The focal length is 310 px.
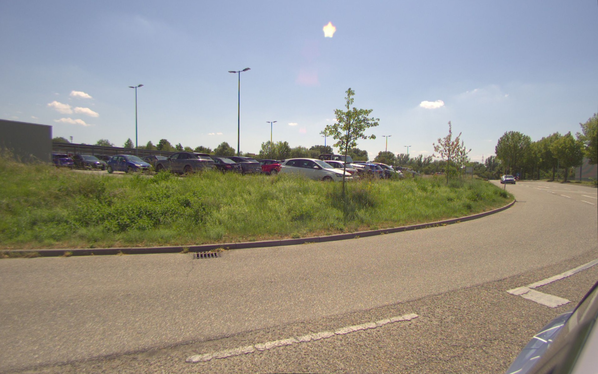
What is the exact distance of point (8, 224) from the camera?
21.1ft

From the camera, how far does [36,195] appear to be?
7553 millimetres

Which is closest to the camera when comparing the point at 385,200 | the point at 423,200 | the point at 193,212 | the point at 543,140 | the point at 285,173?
the point at 193,212

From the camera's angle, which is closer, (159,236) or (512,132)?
(159,236)

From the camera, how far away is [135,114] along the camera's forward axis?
3925cm

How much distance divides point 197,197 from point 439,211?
804 cm

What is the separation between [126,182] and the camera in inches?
364

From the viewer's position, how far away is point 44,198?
24.5ft

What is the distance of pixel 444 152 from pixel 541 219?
12.0 m

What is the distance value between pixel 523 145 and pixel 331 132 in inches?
2935

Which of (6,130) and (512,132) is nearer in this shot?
(6,130)

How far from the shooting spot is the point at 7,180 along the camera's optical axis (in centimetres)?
873

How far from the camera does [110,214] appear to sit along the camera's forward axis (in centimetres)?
721

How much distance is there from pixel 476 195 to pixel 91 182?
16.0 meters

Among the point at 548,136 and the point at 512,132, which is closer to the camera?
the point at 548,136

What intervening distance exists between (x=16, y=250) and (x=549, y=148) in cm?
8092

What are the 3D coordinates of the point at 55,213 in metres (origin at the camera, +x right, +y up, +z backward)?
(-5.31, -0.65, -6.87)

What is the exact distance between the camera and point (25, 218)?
671 centimetres

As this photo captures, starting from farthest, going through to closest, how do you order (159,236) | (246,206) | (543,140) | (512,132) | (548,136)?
(543,140) > (512,132) > (548,136) > (246,206) > (159,236)

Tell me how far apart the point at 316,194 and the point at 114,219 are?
626 centimetres

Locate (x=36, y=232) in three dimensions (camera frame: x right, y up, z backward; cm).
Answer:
(-528, -97, -632)

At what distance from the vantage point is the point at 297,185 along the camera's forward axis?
37.5 feet

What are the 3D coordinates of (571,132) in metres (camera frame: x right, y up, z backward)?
(48.51, 8.55, -54.23)
